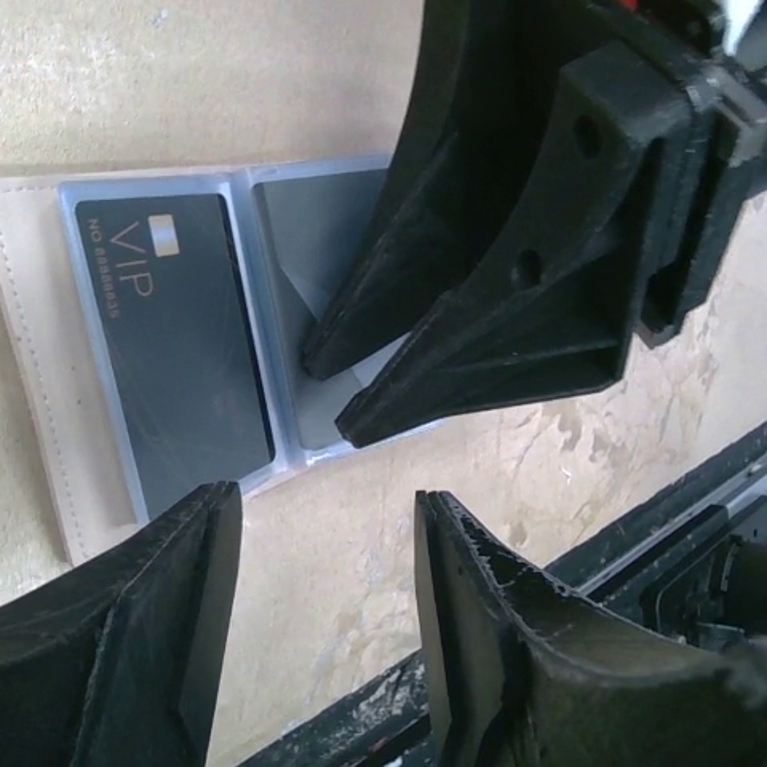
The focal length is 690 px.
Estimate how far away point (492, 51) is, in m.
0.15
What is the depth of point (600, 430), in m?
0.38
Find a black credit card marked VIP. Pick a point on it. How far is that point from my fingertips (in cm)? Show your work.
Where the fingertips would meet: pixel (326, 501), depth ~ 14.8 cm
Black credit card marked VIP: pixel (155, 238), depth ~ 18.9 cm
Forward = object depth - fingertip depth = 18.9 - 14.8 = 4.1 cm
Right of the fingertips ~ -4.9 cm
Down from the fingertips ~ -6.5 cm
Total distance = sqrt(forward**2 + right**2 + down**2) = sqrt(4.1**2 + (-4.9)**2 + (-6.5)**2) = 9.1 cm
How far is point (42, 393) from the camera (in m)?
0.18
